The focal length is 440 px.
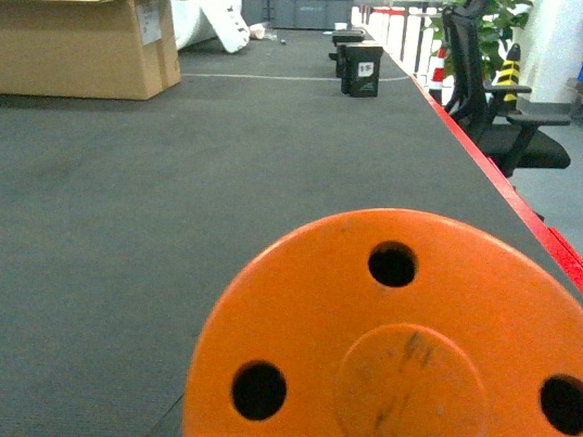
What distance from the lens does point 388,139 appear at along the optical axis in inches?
36.50

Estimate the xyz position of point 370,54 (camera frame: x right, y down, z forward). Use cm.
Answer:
(21.3, -43.9, 118.8)

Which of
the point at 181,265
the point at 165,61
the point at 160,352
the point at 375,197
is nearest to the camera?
the point at 160,352

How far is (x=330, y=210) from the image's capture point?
63.8 cm

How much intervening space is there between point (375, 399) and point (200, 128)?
0.964 metres

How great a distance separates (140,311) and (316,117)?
29.18 inches

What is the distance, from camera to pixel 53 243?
1.796ft

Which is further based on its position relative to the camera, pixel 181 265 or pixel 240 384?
pixel 181 265

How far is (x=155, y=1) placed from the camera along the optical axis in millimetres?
1202

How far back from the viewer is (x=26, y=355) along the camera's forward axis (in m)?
0.381

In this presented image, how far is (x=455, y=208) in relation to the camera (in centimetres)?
65.2

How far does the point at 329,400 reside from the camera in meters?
0.068

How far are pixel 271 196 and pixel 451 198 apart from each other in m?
0.281

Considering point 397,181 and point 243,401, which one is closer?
point 243,401

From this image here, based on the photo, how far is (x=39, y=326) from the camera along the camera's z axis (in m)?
0.412

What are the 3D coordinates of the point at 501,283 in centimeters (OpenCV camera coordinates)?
(3.5, 1.1, 7.2)

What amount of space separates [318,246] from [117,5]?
120.1 cm

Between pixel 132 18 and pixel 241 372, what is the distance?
1.201 m

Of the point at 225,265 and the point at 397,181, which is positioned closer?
the point at 225,265

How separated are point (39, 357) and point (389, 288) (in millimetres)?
402

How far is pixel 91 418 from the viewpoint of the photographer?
32.7 cm

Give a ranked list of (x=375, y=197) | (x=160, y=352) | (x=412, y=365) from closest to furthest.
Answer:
(x=412, y=365), (x=160, y=352), (x=375, y=197)

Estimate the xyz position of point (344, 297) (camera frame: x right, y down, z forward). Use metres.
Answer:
(0.009, 0.014, 0.074)
